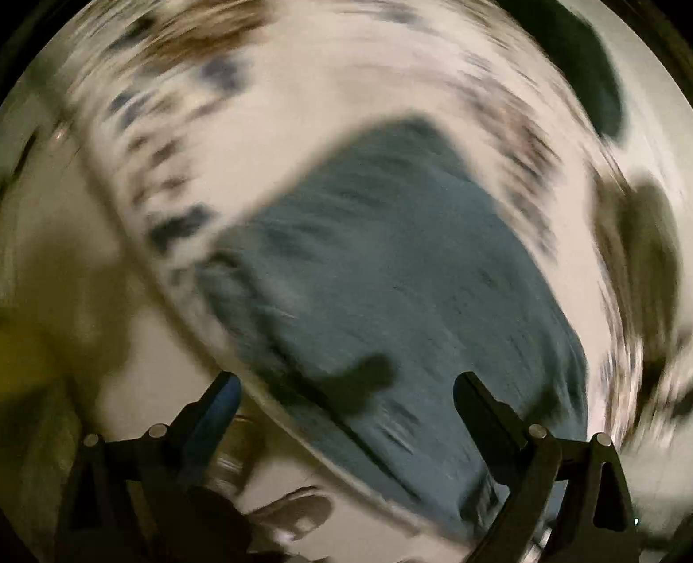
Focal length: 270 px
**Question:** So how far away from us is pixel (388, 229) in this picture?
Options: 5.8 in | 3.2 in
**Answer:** 5.8 in

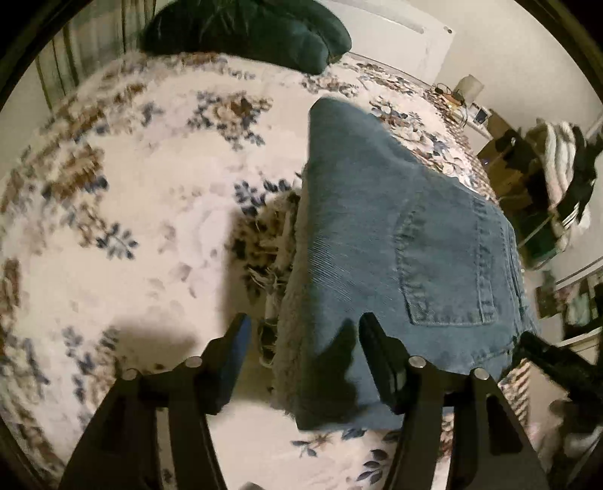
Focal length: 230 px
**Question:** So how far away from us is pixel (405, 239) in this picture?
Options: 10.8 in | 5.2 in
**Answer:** 5.2 in

